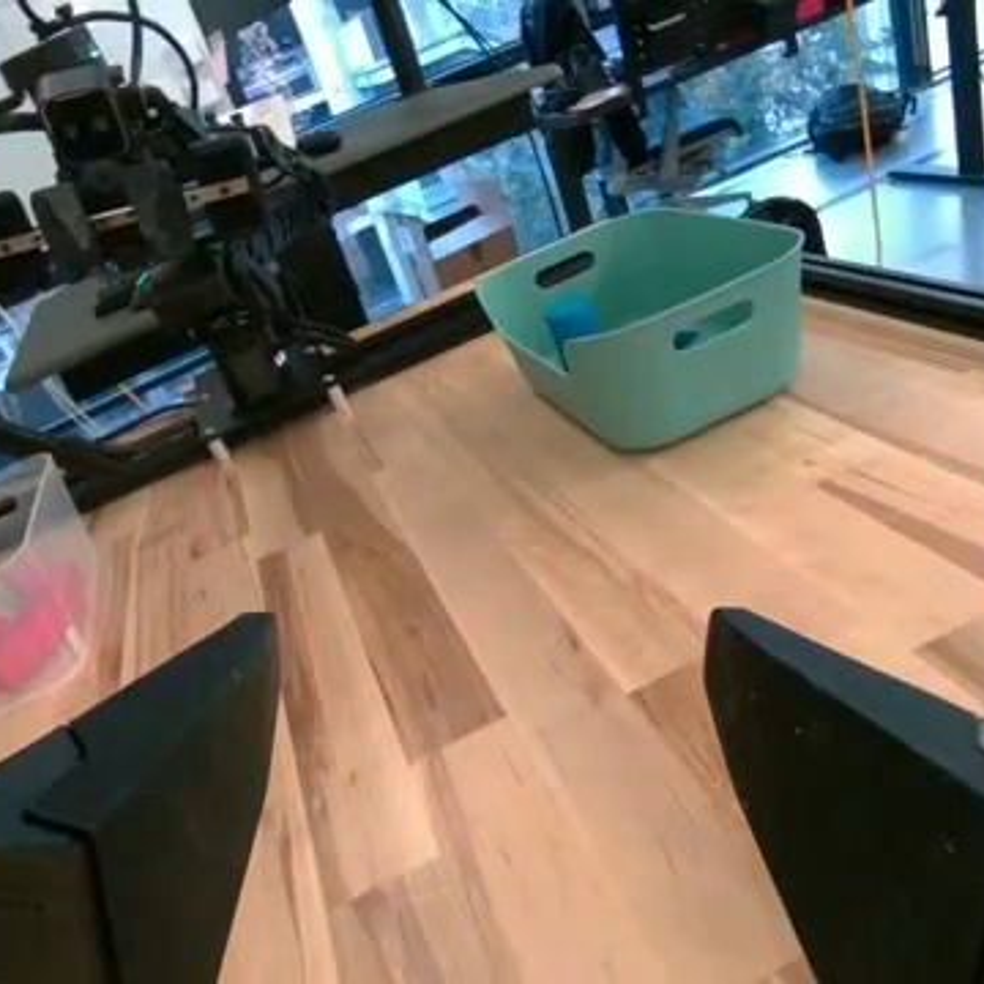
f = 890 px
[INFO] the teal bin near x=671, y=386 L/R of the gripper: right
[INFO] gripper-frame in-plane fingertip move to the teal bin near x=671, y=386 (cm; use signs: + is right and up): [12.1, -5.6]
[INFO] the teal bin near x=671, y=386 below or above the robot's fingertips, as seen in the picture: above
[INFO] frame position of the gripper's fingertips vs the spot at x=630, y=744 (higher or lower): higher
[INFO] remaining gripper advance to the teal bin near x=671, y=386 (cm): 36.2
